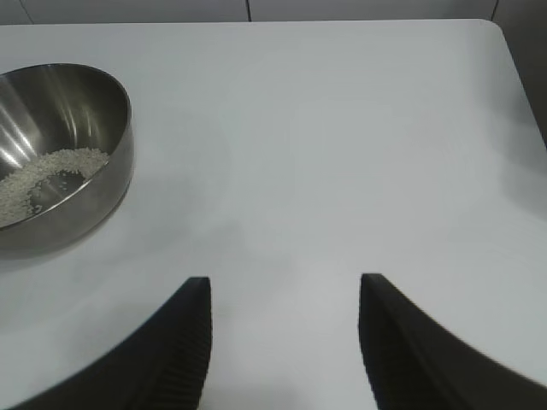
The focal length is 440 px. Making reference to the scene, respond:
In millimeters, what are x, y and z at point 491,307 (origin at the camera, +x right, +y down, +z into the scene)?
(159, 83, 327)

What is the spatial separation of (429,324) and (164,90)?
48.4 centimetres

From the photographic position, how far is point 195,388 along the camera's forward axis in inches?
4.03

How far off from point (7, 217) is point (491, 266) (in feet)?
1.354

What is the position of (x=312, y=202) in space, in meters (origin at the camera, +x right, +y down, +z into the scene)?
(0.033, 0.007, 0.399)

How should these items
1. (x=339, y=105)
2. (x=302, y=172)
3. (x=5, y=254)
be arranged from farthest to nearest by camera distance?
(x=339, y=105)
(x=302, y=172)
(x=5, y=254)

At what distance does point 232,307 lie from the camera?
332 millimetres

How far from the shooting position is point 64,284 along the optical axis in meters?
0.350

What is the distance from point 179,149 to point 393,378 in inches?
15.32

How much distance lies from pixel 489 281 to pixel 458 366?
11.86 inches

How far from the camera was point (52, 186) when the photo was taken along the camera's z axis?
422mm

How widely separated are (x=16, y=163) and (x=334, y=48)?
393 millimetres

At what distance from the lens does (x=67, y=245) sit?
1.231ft

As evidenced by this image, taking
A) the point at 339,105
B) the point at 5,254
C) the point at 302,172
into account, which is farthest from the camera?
the point at 339,105

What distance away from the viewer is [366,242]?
36.9cm

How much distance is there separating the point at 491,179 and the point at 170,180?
0.994 ft

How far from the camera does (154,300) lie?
338 millimetres

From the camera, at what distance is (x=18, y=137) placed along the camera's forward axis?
429 mm

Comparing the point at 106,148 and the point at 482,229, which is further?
the point at 106,148

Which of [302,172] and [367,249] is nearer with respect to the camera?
[367,249]

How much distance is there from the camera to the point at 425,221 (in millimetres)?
381

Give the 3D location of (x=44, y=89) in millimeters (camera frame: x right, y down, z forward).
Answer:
(-223, -103, 427)

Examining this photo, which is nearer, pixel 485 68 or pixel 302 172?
pixel 302 172
